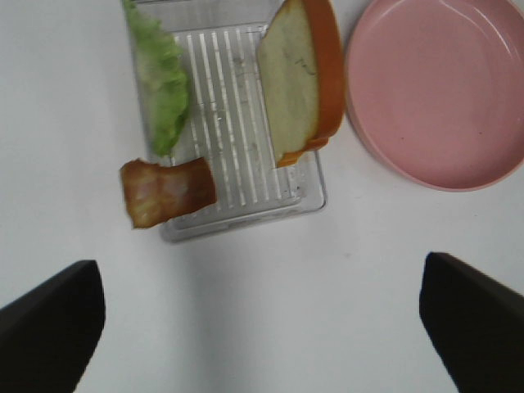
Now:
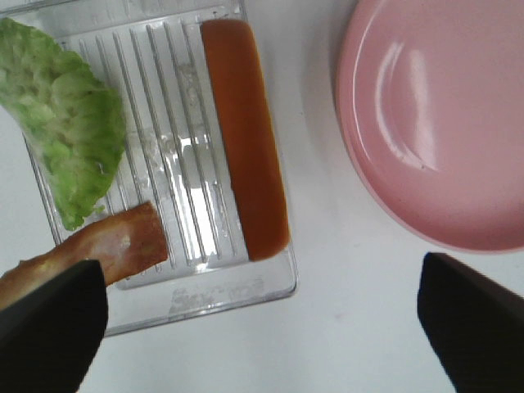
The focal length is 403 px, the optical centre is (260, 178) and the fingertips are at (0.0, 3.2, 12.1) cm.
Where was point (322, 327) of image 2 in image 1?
[336, 263]
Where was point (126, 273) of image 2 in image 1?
[183, 212]
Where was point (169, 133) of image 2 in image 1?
[223, 106]
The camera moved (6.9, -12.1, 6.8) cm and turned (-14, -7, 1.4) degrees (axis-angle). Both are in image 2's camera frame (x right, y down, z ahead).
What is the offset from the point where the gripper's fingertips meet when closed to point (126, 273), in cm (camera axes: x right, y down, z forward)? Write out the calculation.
Match in image 1: (183, 212)
Lens distortion: small
With the camera's turn undone = (183, 212) rotated by (14, 7, -1.4) degrees = (233, 114)
Disparity in y = 114 - 273 = -159 px
Pixels from centre = 114 - 178 = -64 px
Depth = (focal length × move down - pixels from centre × move ahead) / disparity = (403 × (-12.1) - (-64) × 6.8) / (-159) = (-4876.3 - (-435.2)) / (-159) = -4441.1 / (-159) = 27.9 cm
Right of the camera = (x - centre x) × depth / focal length = (126 - 260) × 27.9 / 403 = -9.3 cm
Down from the camera = (y - centre y) × depth / focal length = (273 - 178) × 27.9 / 403 = 6.6 cm
From the fingertips = (right, down, depth) - fingertips = (-9.3, 6.6, 27.9) - (0.0, 3.2, 12.1) = (-9.3, 3.4, 15.8) cm
Is that point where the fingertips would close? no
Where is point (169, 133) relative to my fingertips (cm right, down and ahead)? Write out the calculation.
Match in image 1: (223, 106)
Lens distortion: small
With the camera's turn undone = (223, 106) rotated by (14, 7, -1.4) degrees = (268, -2)
Disparity in y = -2 - 133 = -135 px
Pixels from centre = -2 - 178 = -180 px
Depth = (focal length × move down - pixels from centre × move ahead) / disparity = (403 × (-12.1) - (-180) × 6.8) / (-135) = (-4876.3 - (-1224)) / (-135) = -3652.3 / (-135) = 27.1 cm
Right of the camera = (x - centre x) × depth / focal length = (169 - 260) × 27.1 / 403 = -6.1 cm
Down from the camera = (y - centre y) × depth / focal length = (133 - 178) × 27.1 / 403 = -3.0 cm
From the fingertips = (right, down, depth) - fingertips = (-6.1, -3.0, 27.1) - (0.0, 3.2, 12.1) = (-6.1, -6.2, 15.0) cm
Is that point where the fingertips would close? no
